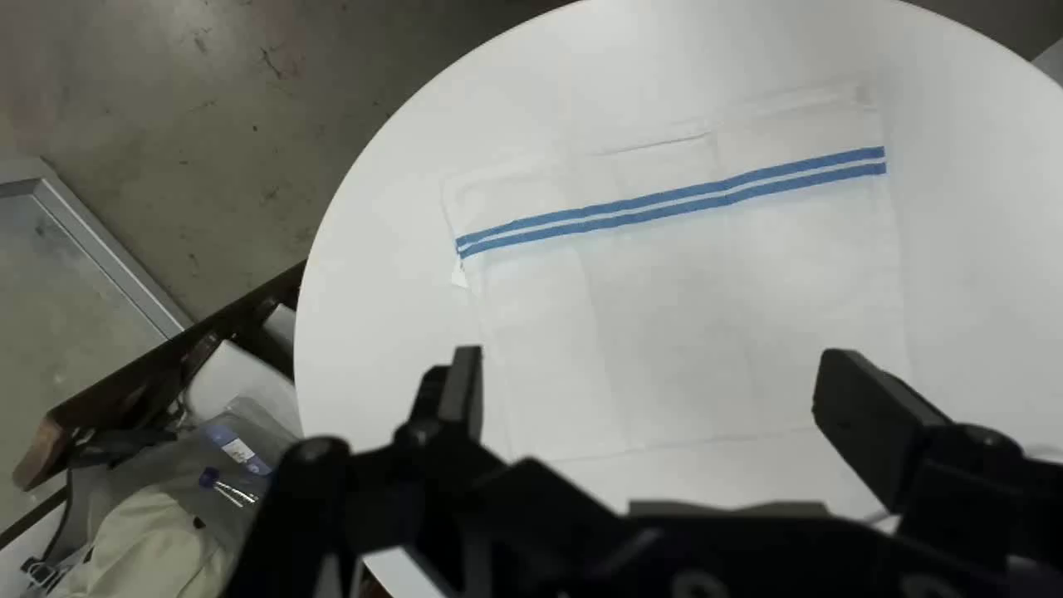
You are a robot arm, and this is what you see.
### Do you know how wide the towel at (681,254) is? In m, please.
~0.414 metres

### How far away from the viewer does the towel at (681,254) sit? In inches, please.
~23.5 inches

